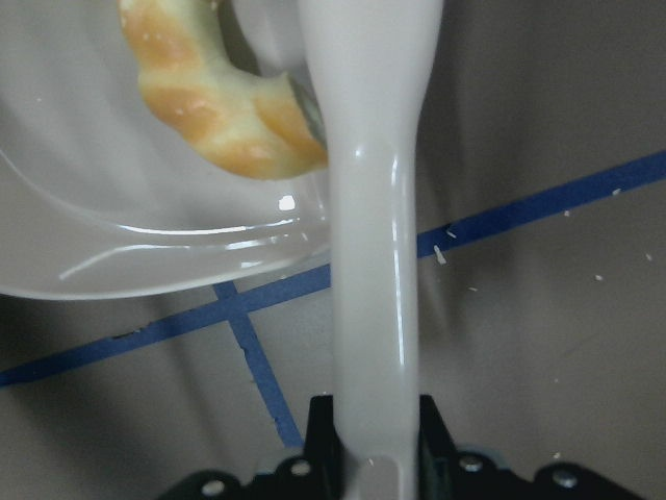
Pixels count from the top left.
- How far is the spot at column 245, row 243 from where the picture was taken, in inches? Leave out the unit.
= 7.7
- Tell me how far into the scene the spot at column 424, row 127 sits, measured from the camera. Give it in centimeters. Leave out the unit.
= 18.0
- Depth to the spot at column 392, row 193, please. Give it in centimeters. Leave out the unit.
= 12.1
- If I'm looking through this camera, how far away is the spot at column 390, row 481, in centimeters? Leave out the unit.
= 12.5
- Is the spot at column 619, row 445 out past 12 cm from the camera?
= yes
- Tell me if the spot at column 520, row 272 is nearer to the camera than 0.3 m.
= yes
